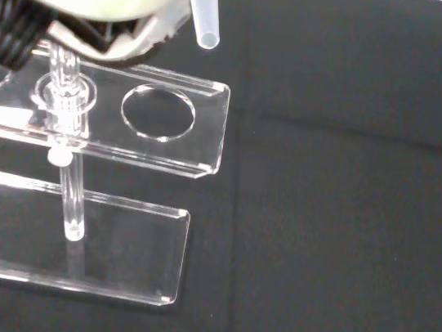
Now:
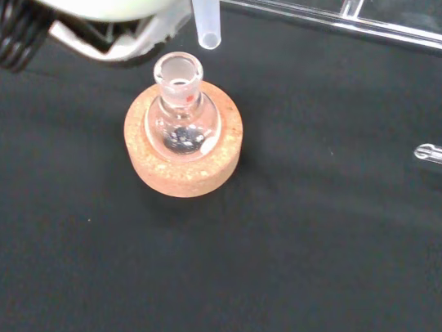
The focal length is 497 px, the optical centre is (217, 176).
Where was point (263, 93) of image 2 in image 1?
out of view
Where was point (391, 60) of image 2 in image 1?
[91, 321]
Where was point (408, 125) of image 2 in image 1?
out of view
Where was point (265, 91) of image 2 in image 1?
out of view
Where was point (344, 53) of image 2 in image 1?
[43, 317]
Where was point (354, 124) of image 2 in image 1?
out of view
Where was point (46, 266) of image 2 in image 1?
out of view
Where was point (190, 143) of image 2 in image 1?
out of view
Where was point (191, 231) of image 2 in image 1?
out of view
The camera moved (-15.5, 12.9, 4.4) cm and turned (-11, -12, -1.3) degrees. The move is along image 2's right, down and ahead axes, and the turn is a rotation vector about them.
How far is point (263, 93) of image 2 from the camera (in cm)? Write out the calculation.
In image 1: out of view, so can't triangulate
Depth ≈ 38.4 cm
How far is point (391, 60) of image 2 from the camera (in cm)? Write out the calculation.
In image 1: (91, 321)
Lens distortion: small
Corrected for the turn = (91, 321) rotated by (11, 12, 1.3) degrees = (198, 217)
Parallax in x = 198 − 391 = -193 px
Pixels from centre = 198 − 217 = -19 px
Depth = (focal length × move right − pixels from centre × move ahead) ÷ parallax = (497 × (-15.5) − (-19) × 4.4) ÷ (-193) = (-7703.5 − (-83.6)) ÷ (-193) = -7619.9 ÷ (-193) = 39.5 cm
